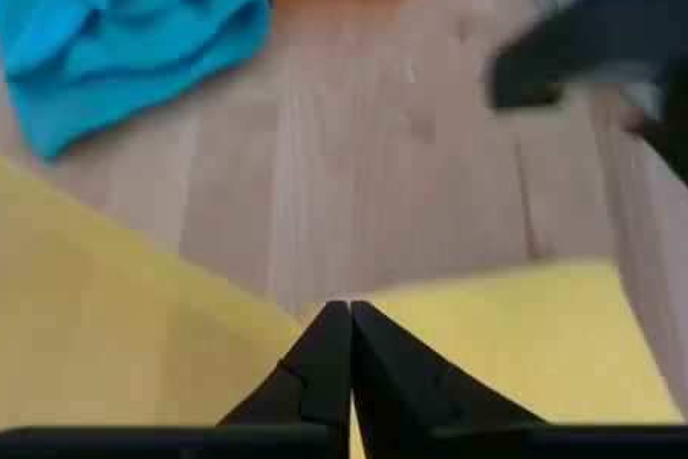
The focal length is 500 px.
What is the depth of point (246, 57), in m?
0.305
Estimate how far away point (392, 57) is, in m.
0.313
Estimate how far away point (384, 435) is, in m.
0.076
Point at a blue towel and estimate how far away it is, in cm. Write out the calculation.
Location: (120, 28)
Edge pixels: (2, 59), (246, 59)
Span in pixels = 246 - 2 = 244 px
Real span: about 14.6 cm
Distance from the camera = focal length * real span / span in pixels = 500 * 14.6 / 244 = 29.9 cm
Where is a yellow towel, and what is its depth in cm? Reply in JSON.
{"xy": [11, 317], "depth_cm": 25.4}
